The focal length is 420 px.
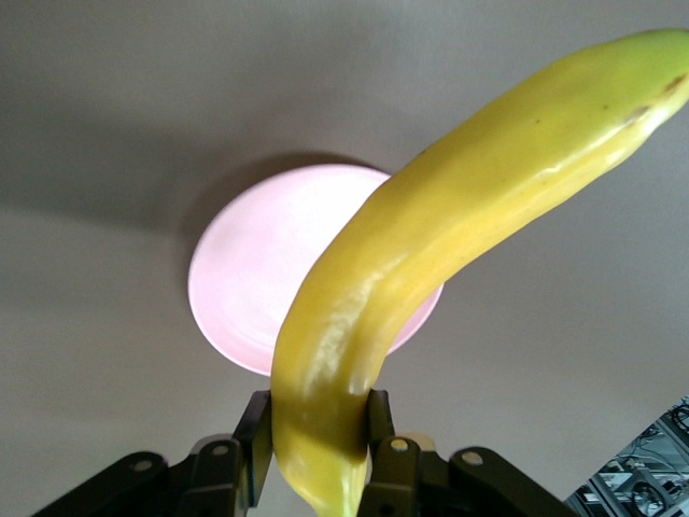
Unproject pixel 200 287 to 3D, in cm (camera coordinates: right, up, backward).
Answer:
(-10.4, -1.9, -29.4)

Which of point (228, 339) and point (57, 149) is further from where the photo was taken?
point (228, 339)

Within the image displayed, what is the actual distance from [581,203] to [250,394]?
0.34 m

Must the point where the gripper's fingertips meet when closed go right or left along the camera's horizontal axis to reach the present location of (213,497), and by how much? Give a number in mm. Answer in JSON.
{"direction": "left", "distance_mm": 18}

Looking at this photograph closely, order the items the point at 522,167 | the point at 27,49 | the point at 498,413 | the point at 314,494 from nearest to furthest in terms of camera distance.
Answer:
the point at 522,167 → the point at 314,494 → the point at 27,49 → the point at 498,413

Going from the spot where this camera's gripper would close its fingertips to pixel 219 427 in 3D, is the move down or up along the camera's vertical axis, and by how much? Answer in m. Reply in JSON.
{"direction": "down", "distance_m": 0.104}

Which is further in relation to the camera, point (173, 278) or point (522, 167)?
point (173, 278)

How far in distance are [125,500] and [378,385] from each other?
34.9cm

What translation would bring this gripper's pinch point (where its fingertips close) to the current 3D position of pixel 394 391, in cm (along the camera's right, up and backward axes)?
(6.1, -7.9, -27.6)

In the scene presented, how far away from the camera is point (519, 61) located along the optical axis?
10.91 inches

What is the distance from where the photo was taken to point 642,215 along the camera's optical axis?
384 mm

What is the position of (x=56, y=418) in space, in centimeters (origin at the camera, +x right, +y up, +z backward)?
(-24.9, -13.6, -35.3)

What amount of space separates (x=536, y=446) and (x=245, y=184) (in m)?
0.55

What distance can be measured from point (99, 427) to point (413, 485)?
376 millimetres

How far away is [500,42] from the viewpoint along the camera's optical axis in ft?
0.88

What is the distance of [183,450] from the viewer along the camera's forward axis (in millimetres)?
414

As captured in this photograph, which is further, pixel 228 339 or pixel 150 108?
pixel 228 339

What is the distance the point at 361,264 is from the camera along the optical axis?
5.12 inches

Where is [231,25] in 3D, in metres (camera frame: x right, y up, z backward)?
(-0.064, 0.130, -0.229)

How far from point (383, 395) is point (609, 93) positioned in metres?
0.12

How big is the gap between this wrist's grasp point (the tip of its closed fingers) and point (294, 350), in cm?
3.9

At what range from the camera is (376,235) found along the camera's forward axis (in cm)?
13.0

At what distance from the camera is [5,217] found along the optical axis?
0.26 meters

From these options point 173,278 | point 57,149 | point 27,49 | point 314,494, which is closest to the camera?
point 314,494

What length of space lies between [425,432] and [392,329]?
0.41 meters

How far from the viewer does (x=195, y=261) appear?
0.920ft

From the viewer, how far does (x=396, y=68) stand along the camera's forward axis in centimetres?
26.1
